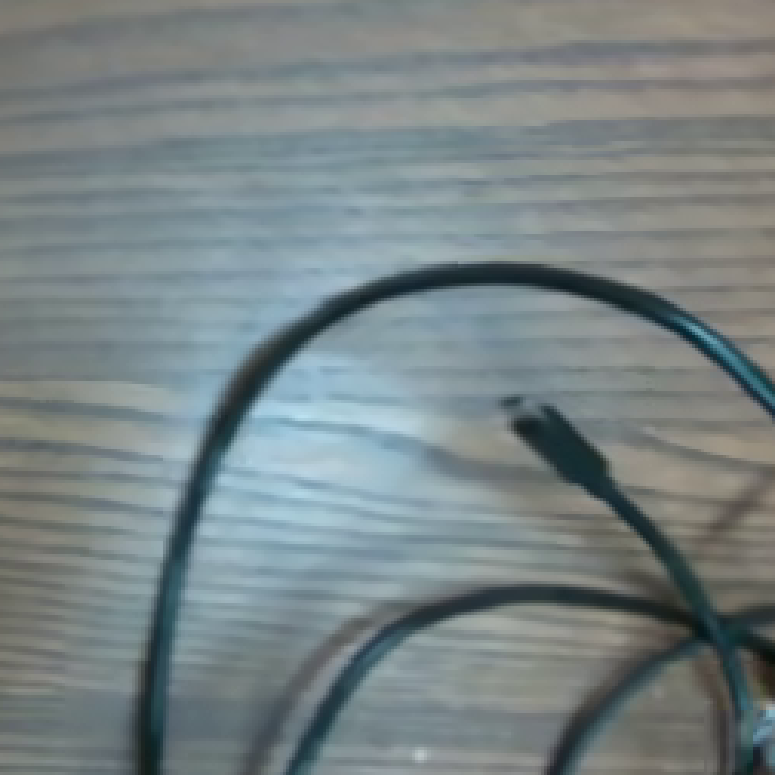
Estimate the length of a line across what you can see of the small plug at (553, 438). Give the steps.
Actual size: about 3.5 cm
Edges: (513, 398), (609, 493)
Size in the image = sqrt((609 - 513)^2 + (493 - 398)^2) = 135 px
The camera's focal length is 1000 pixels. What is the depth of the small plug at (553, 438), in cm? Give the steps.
Depth = focal length * actual size / size in the image = 1000 * 3.5 / 135 = 25.9 cm
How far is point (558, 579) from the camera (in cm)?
25.3
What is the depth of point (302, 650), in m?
0.242
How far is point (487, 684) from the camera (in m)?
0.249
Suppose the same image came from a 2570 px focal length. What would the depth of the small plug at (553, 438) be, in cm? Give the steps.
Depth = focal length * actual size / size in the image = 2570 * 3.5 / 135 = 66.6 cm
